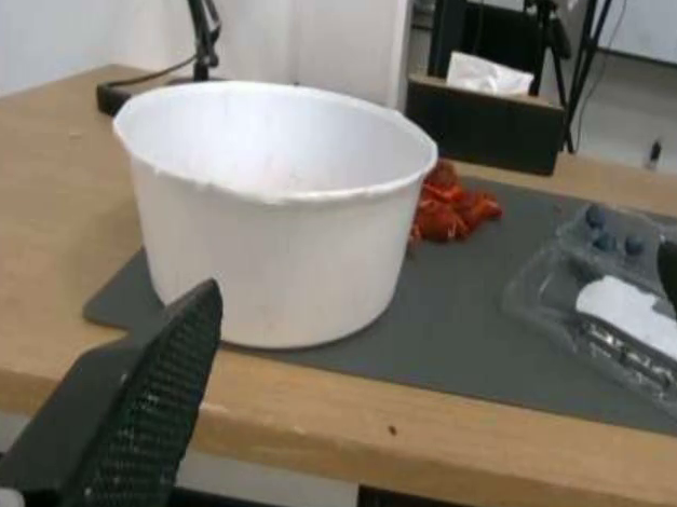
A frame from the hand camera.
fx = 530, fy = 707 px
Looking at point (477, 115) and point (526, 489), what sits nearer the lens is point (526, 489).
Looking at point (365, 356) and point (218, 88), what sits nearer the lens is point (365, 356).
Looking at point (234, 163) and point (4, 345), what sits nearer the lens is point (4, 345).
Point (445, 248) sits 50.4 cm from the camera.
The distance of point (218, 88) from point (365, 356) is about 23.2 cm.
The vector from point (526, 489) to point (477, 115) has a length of 51.2 cm.
